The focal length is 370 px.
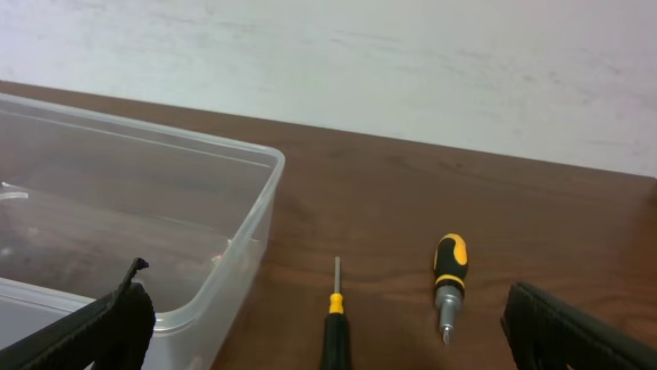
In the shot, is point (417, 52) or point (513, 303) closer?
point (513, 303)

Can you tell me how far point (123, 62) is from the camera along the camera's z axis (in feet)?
1.892

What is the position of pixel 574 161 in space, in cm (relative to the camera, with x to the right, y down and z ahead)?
(41.9, -4.1, 62.6)

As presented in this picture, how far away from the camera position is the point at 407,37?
0.537 m

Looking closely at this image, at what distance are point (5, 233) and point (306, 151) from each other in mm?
350

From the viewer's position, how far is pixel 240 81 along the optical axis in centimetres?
58.1

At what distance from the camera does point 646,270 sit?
1.342 feet

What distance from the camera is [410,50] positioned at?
54.8cm

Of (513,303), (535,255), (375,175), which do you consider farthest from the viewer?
(375,175)

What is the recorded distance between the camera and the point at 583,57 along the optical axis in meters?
0.538

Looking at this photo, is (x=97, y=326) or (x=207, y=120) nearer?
(x=97, y=326)

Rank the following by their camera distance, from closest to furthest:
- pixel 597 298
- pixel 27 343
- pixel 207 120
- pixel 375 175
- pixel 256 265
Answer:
pixel 27 343
pixel 256 265
pixel 597 298
pixel 375 175
pixel 207 120

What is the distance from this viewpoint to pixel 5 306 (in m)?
0.192

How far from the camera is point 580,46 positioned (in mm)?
530

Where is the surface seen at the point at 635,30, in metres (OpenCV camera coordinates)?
(0.433, -0.218, 0.515)

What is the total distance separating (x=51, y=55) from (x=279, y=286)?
561 millimetres

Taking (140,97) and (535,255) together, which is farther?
(140,97)

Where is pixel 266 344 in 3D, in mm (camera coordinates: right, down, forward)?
(-46, 118, 273)

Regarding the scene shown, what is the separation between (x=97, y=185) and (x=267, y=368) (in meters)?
0.238

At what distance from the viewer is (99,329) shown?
7.5 cm

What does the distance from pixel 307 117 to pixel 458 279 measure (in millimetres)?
378

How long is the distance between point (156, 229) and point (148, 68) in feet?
1.108

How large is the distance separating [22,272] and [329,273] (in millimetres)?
254
